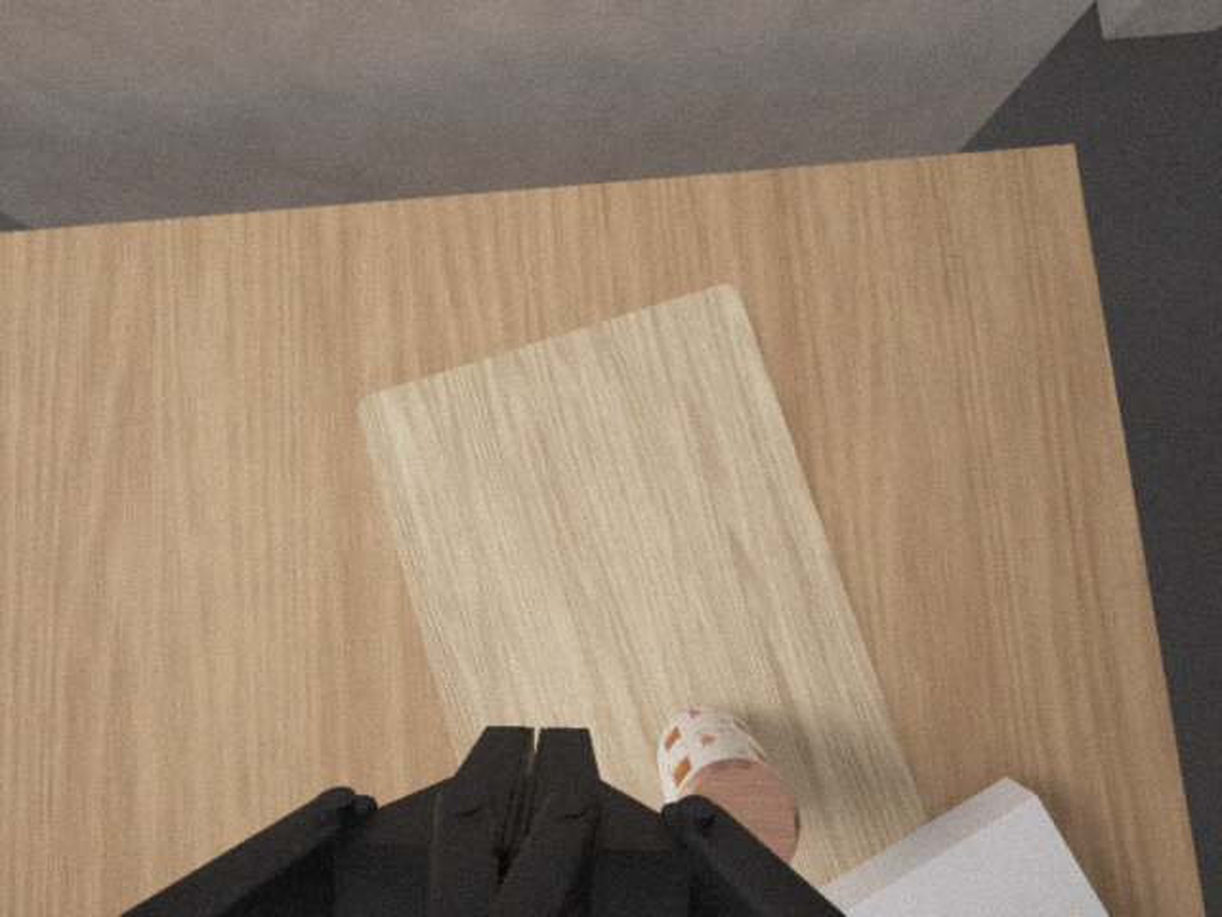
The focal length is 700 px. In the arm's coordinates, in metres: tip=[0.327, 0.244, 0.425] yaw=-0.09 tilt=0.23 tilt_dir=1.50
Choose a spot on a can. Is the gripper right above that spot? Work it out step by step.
Can: pixel (728, 774)
Spot straight below the gripper: (594, 587)
Gap right in the picture ≈ 0.074 m
Gap up in the picture ≈ -0.084 m
Picture right, in the arm's axes = (cos(yaw), sin(yaw)) = (cos(-0.09), sin(-0.09)) = (0.996, -0.090)
Picture up, in the arm's axes = (-sin(yaw), cos(yaw)) = (0.090, 0.996)
Move = gap right × picture right + gap up × picture up = 0.074 × (0.996, -0.090) + (-0.084) × (0.090, 0.996) = (0.066, -0.090) m
New position = tip + move = (0.327, 0.244) + (0.066, -0.090) = (0.393, 0.154) m
Distance to move = √(0.066² + (-0.090)²) = 0.112 m
Lined up (within 0.02 m)? 0.112 ≥ 0.02, so no
